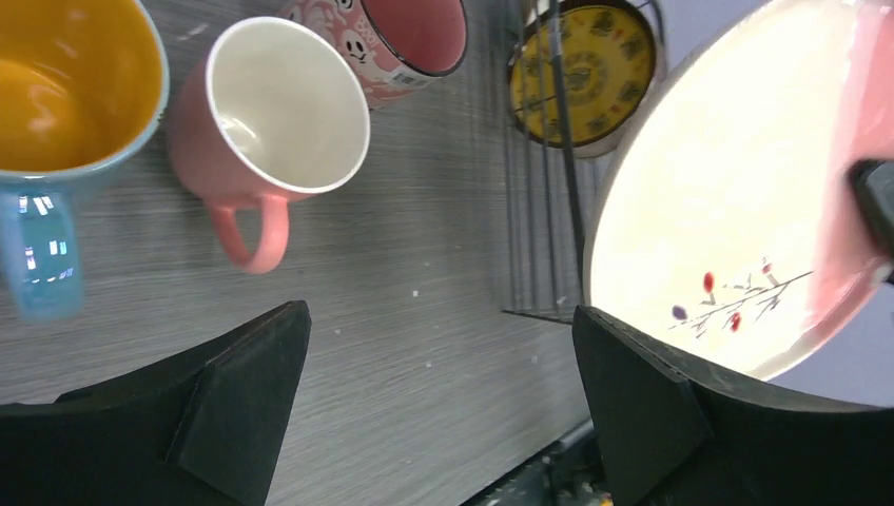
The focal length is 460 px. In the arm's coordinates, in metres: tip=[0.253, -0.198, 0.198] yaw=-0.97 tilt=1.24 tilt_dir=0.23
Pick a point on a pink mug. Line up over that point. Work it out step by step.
Pink mug: pixel (268, 121)
Where the gripper would land: (217, 327)
Error right in the picture ≈ 0.004 m
Error up in the picture ≈ 0.124 m
Picture right, in the arm's axes = (cos(yaw), sin(yaw)) = (cos(-0.97), sin(-0.97)) = (0.565, -0.825)
Picture up, in the arm's axes = (-sin(yaw), cos(yaw)) = (0.825, 0.565)
Move = error right × picture right + error up × picture up = 0.004 × (0.565, -0.825) + 0.124 × (0.825, 0.565) = (0.105, 0.067) m
Goal = tip + move = (0.253, -0.198) + (0.105, 0.067) = (0.358, -0.131) m
Distance to move = √(0.105² + 0.067²) = 0.125 m
Lined up already (within 0.02 m)? 0.125 ≥ 0.02, so no
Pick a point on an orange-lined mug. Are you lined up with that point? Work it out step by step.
Orange-lined mug: pixel (82, 50)
Where the gripper would land: (217, 327)
Error right in the picture ≈ -0.090 m
Error up in the picture ≈ 0.107 m
Picture right, in the arm's axes = (cos(yaw), sin(yaw)) = (cos(-0.97), sin(-0.97)) = (0.565, -0.825)
Picture up, in the arm's axes = (-sin(yaw), cos(yaw)) = (0.825, 0.565)
Move = error right × picture right + error up × picture up = -0.090 × (0.565, -0.825) + 0.107 × (0.825, 0.565) = (0.037, 0.135) m
Goal = tip + move = (0.253, -0.198) + (0.037, 0.135) = (0.290, -0.063) m
Distance to move = √(0.037² + 0.135²) = 0.140 m
Lined up (within 0.02 m)? 0.140 ≥ 0.02, so no
